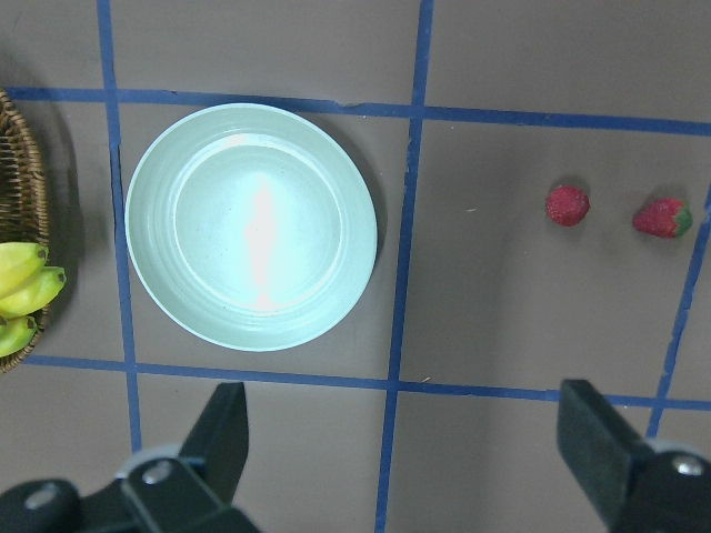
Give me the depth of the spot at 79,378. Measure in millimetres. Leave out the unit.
471

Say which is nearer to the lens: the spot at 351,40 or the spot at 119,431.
spot at 351,40

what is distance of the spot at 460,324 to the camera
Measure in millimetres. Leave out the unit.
444

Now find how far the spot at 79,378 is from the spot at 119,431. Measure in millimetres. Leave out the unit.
63

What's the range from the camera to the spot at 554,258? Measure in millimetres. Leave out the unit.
424

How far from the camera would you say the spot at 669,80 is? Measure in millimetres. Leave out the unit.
383

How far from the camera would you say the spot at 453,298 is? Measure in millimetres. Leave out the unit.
437

